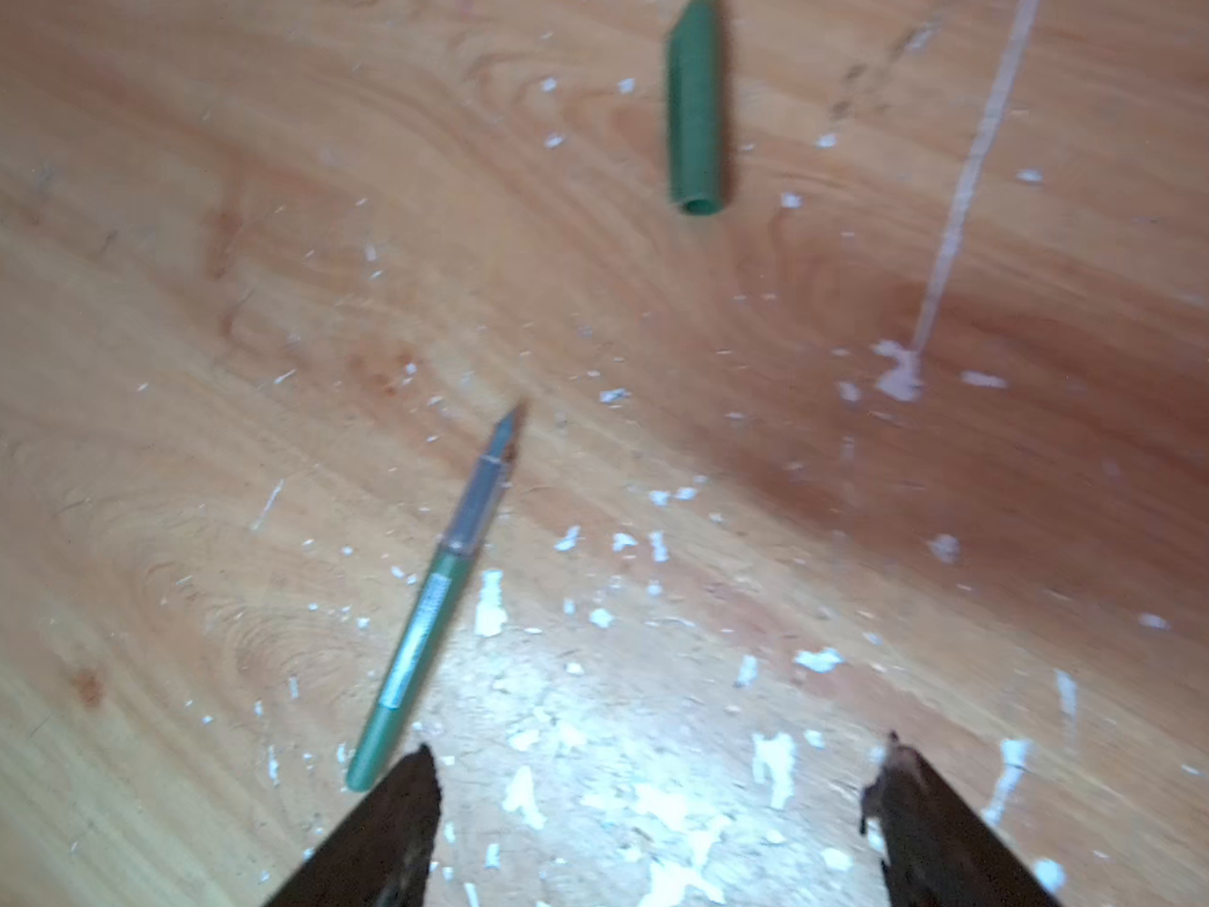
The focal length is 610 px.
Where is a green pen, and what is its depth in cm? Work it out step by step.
Pixel: (446, 576)
Edge pixels: (353, 789), (521, 405)
Size in the image = √((521 − 353)² + (789 − 405)²) = 419 px
True size ≈ 12.7 cm
Distance = focal length × true size / size in the image = 610 × 12.7 / 419 = 18.5 cm
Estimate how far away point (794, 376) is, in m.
0.18
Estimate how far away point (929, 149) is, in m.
0.17
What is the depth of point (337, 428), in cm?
21.4
